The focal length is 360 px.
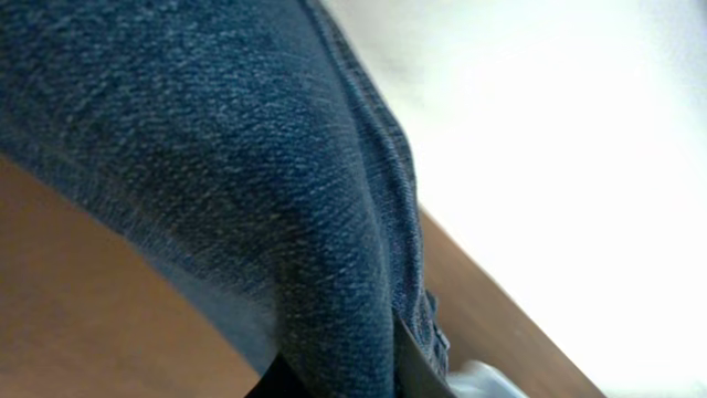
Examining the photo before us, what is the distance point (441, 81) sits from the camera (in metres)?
0.432

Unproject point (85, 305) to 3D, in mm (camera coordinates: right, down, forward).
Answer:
(-216, 85, 284)

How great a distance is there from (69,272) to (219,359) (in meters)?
0.146

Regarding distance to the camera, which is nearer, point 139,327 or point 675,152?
point 139,327

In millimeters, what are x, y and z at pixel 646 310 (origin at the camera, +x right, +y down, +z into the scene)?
(506, 190, 615)

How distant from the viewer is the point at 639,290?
0.587 metres

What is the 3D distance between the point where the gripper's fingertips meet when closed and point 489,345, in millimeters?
609

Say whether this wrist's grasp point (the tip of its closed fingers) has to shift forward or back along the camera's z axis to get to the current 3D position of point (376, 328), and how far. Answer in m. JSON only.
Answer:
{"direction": "back", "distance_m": 0.021}

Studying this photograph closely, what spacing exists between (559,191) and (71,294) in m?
0.559

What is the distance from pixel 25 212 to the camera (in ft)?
0.901

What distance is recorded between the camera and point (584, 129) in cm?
42.2

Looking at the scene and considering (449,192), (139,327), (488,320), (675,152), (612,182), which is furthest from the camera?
(488,320)

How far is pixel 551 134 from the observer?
0.439 m

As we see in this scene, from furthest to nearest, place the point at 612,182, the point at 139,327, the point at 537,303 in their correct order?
the point at 537,303 > the point at 612,182 > the point at 139,327

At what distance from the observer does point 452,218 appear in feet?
1.965

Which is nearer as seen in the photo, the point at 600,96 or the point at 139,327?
the point at 139,327

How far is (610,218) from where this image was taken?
502 millimetres

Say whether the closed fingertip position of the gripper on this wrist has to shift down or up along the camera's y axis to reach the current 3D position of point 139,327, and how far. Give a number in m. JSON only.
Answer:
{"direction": "down", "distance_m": 0.075}

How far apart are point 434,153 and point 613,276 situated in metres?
0.372

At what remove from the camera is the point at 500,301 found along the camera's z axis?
68.4 centimetres

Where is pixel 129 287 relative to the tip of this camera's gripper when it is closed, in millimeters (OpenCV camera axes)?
(-193, 42, 212)

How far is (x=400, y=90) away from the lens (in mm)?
458

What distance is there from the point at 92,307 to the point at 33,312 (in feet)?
0.116

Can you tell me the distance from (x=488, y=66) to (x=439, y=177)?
18.4 centimetres

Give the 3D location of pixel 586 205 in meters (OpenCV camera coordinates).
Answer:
(0.323, 0.007, 0.497)

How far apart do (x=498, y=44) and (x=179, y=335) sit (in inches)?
16.93

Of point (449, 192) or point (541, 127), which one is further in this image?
point (449, 192)
